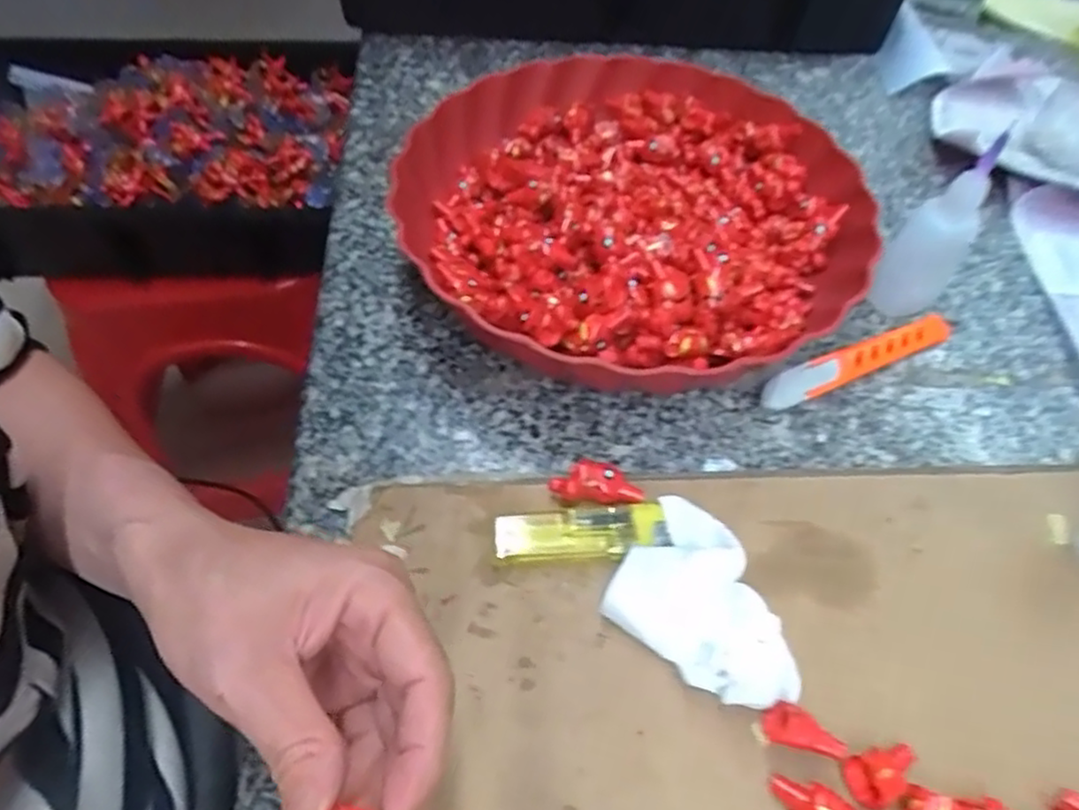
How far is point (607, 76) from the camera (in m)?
0.348
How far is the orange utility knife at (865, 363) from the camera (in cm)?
35.6
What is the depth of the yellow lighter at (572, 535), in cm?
28.8
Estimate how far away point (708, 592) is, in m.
0.257
